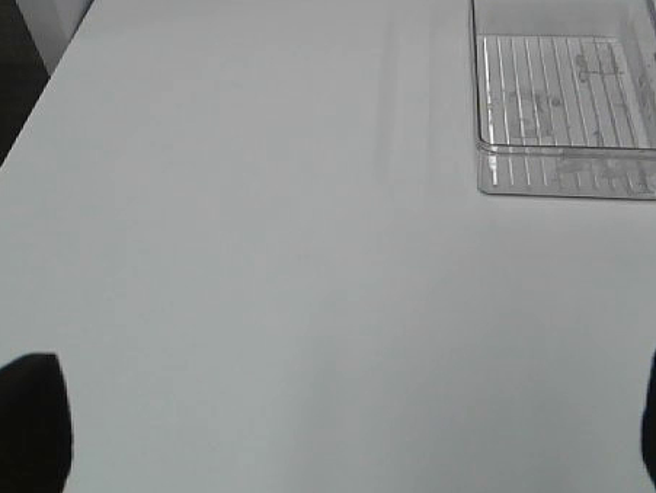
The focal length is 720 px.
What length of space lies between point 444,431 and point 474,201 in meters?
0.161

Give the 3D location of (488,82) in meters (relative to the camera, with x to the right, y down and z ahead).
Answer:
(0.122, -0.126, 0.539)

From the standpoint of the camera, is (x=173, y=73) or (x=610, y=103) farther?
(x=173, y=73)

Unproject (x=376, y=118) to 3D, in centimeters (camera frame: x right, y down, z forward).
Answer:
(3.5, -9.4, 51.9)

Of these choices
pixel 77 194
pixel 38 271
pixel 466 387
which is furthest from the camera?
pixel 77 194

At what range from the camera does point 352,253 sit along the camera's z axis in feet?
1.462

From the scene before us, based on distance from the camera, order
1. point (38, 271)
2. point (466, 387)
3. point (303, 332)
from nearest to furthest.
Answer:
1. point (466, 387)
2. point (303, 332)
3. point (38, 271)

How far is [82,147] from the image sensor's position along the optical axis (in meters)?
0.512

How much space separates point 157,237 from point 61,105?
156 mm

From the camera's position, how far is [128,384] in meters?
0.398

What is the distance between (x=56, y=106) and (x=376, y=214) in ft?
0.847

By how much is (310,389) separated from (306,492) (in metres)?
0.054

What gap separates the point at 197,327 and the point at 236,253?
0.055 m

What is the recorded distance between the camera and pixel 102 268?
0.446 meters

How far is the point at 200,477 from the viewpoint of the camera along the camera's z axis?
36.5cm

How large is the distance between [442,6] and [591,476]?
0.400m

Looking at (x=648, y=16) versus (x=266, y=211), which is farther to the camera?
(x=648, y=16)

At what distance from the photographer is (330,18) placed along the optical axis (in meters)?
0.596

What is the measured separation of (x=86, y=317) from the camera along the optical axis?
426 mm

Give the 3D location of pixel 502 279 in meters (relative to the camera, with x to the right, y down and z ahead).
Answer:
(0.105, 0.020, 0.429)

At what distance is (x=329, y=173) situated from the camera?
488 mm

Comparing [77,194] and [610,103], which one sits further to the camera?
[610,103]

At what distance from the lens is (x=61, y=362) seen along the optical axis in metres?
0.408
